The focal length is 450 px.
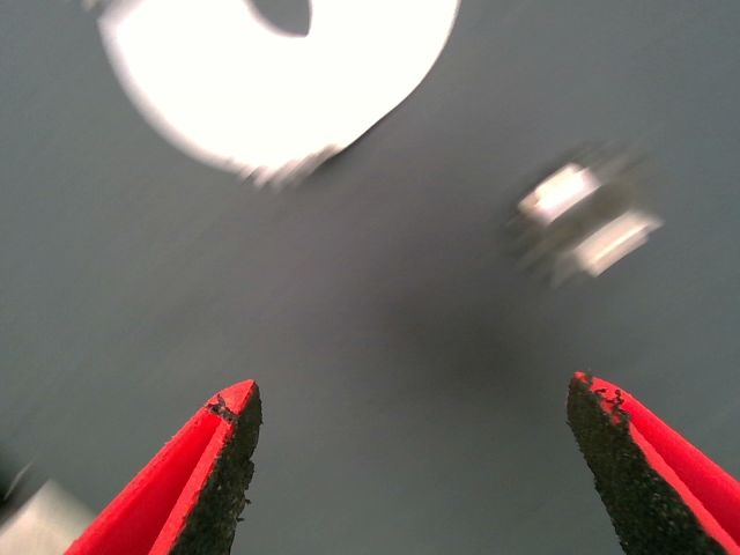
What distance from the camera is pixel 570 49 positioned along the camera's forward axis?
188 millimetres

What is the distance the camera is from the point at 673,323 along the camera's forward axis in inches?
8.90

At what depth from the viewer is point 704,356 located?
228 mm

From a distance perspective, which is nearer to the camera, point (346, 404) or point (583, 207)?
point (583, 207)

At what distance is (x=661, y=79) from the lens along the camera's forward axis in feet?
0.62

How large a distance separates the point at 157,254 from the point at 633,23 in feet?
0.81

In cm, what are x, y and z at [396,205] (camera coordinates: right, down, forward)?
(0.9, -3.2, 21.8)

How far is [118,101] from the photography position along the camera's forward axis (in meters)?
0.21

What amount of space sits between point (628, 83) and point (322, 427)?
0.777 feet

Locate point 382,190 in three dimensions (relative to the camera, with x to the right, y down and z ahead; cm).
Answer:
(0.3, -3.9, 21.6)

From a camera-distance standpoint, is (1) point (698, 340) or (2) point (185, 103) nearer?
(2) point (185, 103)

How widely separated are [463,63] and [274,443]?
0.23 m

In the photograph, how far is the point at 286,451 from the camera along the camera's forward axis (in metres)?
0.27

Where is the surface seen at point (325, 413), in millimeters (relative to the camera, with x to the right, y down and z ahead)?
(-30, 84, 261)

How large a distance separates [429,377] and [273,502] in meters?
0.14

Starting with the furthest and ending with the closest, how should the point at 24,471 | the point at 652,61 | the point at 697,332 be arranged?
the point at 24,471, the point at 697,332, the point at 652,61

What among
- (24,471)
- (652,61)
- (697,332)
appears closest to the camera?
(652,61)

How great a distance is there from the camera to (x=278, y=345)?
0.816ft

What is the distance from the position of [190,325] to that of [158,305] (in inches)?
0.79

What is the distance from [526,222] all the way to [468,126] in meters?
0.05

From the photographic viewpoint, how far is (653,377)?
0.779ft

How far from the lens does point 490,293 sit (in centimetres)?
23.1
